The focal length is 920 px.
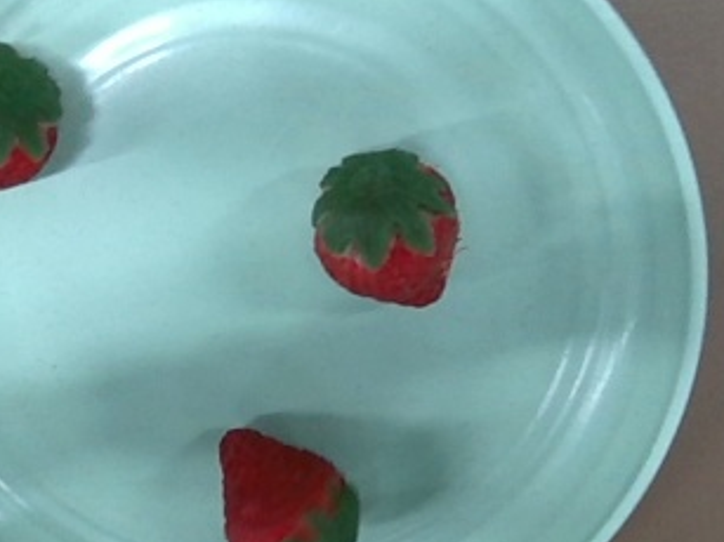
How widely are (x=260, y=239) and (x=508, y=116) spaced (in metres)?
0.063

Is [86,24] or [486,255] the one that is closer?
[86,24]

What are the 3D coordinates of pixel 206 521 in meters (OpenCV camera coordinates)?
(-0.040, 0.064, 0.232)

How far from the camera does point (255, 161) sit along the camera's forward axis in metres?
0.211

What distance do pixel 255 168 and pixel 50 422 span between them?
3.23 inches

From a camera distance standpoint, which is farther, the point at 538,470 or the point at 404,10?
the point at 538,470

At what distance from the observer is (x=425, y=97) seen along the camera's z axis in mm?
208

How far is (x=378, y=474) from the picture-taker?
232mm

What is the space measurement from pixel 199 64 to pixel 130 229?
0.042 meters

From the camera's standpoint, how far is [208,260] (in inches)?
8.53

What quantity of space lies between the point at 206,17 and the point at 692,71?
112mm

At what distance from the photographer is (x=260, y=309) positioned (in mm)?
221

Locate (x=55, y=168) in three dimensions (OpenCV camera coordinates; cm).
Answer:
(-7.2, -2.4, 20.7)

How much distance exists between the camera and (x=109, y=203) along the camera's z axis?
21.1 cm

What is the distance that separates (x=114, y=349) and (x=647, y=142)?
131 millimetres

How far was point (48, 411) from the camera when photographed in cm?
22.2

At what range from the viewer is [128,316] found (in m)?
0.219

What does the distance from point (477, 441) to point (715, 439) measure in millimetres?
63

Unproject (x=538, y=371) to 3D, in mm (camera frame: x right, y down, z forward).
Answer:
(41, 24, 225)

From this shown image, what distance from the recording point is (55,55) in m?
0.198
